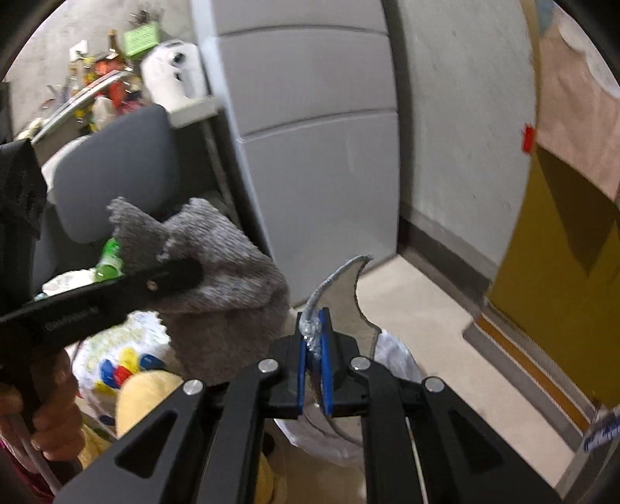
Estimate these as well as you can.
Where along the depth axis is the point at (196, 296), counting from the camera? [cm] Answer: 13.8 centimetres
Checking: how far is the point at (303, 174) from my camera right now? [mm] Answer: 594 millimetres
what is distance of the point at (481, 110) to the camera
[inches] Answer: 16.7 inches
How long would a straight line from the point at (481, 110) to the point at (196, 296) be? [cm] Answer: 74.7 centimetres
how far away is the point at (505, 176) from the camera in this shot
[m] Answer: 0.457 metres
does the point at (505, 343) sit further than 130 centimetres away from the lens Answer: nope
